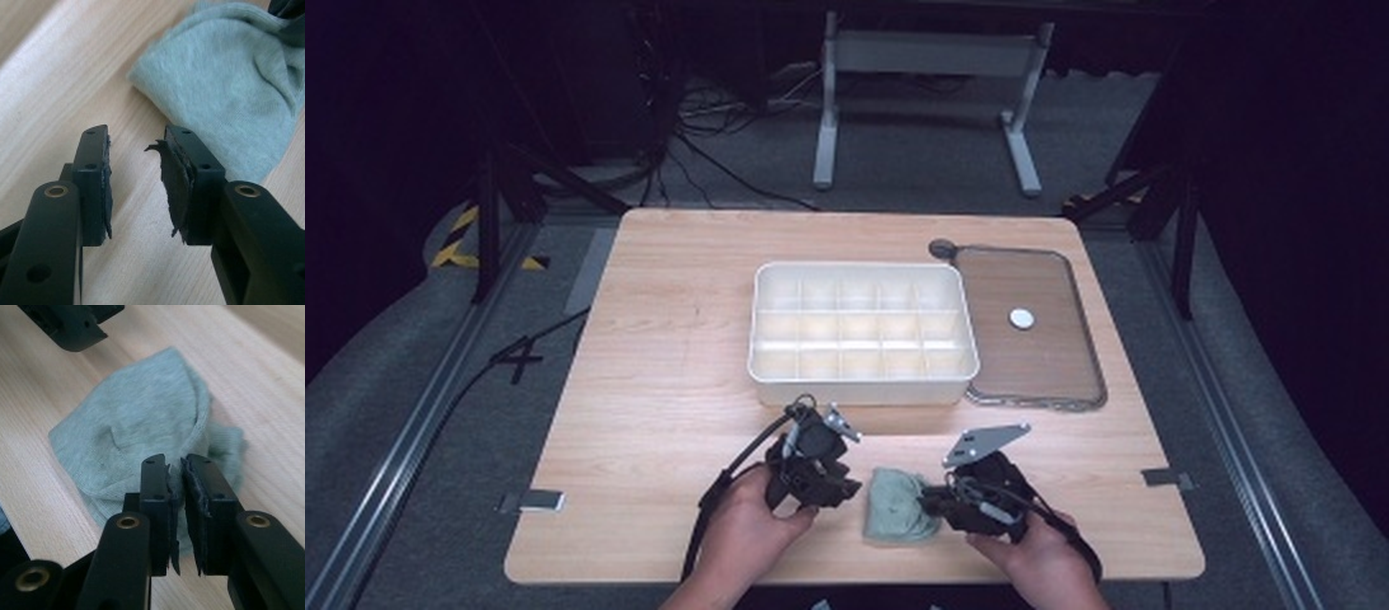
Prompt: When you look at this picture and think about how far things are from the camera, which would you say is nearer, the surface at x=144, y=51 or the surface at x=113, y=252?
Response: surface at x=113, y=252

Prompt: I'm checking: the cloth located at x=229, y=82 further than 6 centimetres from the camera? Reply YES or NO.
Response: YES

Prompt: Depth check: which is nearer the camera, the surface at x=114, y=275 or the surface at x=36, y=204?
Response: surface at x=36, y=204

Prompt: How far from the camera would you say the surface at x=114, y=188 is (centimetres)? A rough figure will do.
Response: 13

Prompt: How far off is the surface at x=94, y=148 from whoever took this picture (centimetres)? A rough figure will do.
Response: 9

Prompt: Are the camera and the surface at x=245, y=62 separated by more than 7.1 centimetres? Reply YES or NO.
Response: YES

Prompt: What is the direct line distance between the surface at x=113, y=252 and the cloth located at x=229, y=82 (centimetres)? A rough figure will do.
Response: 9

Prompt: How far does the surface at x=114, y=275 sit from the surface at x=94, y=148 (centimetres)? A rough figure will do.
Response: 6

